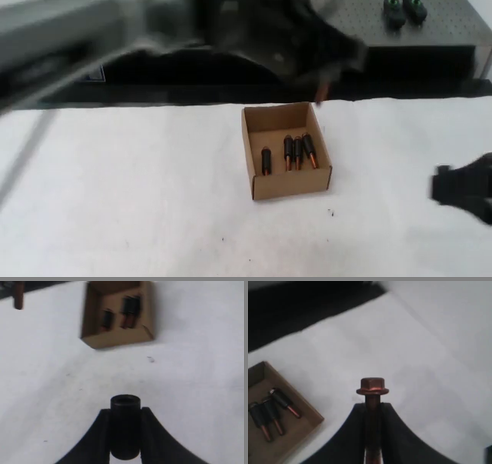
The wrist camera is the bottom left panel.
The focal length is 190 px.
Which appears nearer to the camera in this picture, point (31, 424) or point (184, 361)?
point (184, 361)

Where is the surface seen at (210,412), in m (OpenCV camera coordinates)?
(0.133, 0.073, 0.285)

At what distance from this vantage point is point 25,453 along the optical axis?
1.590ft

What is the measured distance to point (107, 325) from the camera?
45.2 centimetres

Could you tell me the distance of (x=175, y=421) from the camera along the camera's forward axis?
309mm

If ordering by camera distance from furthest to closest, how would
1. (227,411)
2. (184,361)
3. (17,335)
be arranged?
(17,335) > (184,361) > (227,411)

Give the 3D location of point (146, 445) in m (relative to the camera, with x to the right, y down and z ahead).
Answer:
(0.010, 0.034, 0.079)

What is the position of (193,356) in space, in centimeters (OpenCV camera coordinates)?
(12.6, -1.5, 33.4)

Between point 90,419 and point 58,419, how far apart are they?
4.03 inches

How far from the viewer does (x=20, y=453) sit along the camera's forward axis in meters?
0.50

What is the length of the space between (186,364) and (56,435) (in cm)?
33.8

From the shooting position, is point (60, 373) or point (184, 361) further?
point (60, 373)

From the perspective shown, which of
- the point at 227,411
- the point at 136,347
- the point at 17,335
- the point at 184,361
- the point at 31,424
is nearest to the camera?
the point at 227,411

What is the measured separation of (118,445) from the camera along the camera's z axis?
0.333ft

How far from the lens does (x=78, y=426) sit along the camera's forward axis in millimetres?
422

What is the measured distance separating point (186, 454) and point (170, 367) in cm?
29.0

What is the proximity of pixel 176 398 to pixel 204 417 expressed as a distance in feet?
0.17

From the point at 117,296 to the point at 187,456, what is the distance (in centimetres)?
44.9

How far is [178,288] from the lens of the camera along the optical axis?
16.04 inches

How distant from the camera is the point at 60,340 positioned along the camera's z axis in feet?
1.84

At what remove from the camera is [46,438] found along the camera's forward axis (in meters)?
0.46

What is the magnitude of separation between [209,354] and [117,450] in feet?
0.89

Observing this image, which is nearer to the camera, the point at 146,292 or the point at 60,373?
the point at 146,292
